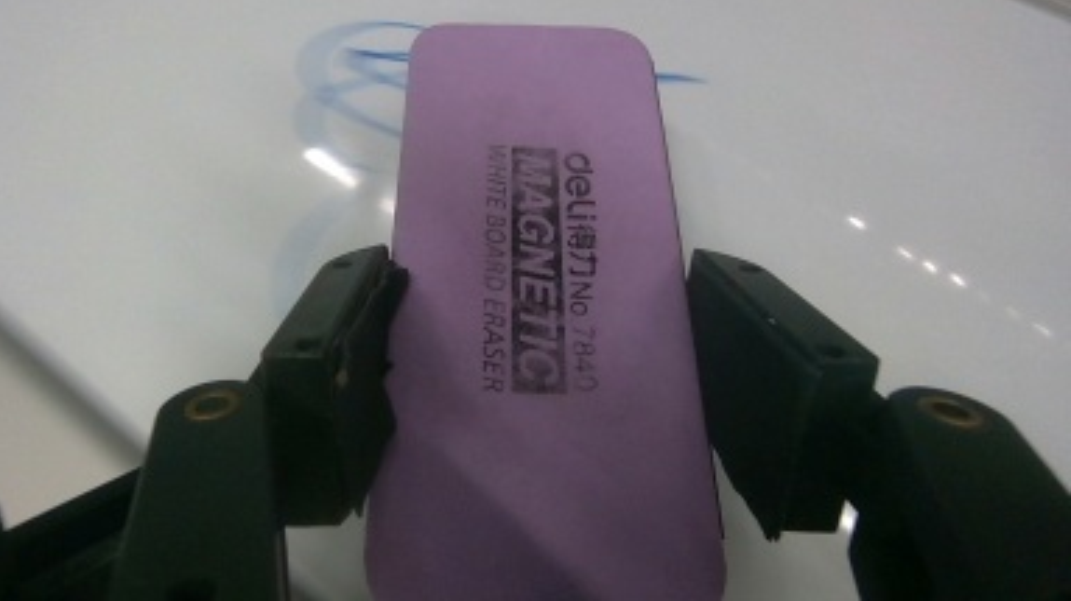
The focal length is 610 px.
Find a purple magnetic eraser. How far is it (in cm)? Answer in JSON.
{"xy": [546, 496], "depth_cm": 7.8}
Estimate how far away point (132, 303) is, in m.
0.130
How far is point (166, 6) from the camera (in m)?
0.168
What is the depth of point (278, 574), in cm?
4.5
